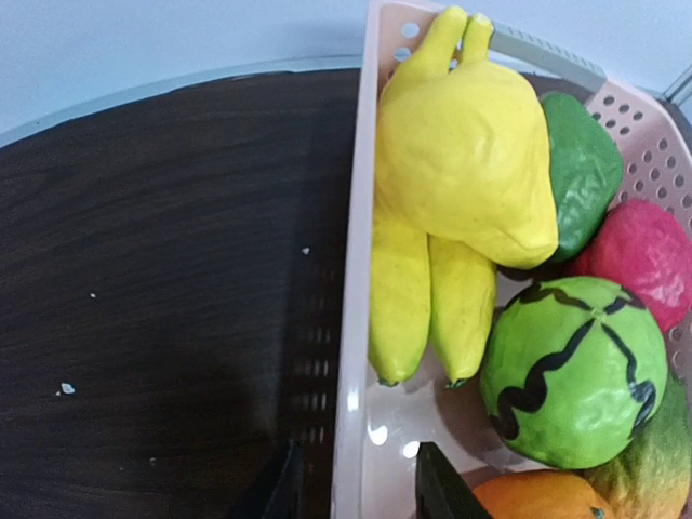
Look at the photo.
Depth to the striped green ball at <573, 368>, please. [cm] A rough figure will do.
10 centimetres
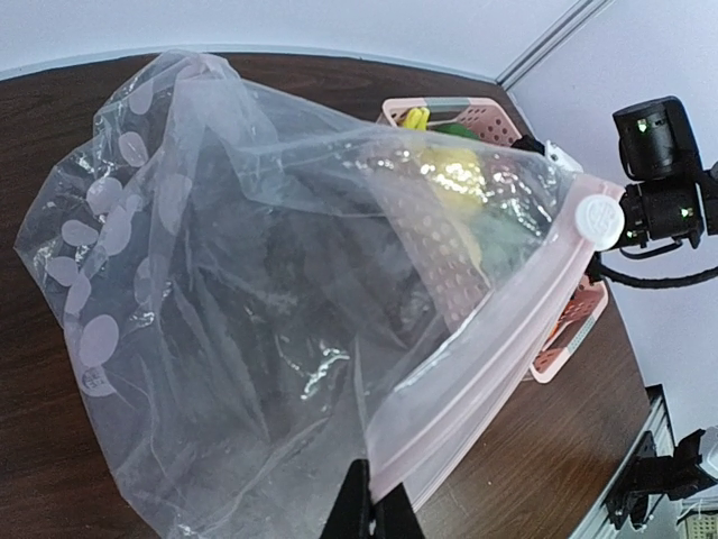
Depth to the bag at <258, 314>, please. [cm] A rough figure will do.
29 centimetres
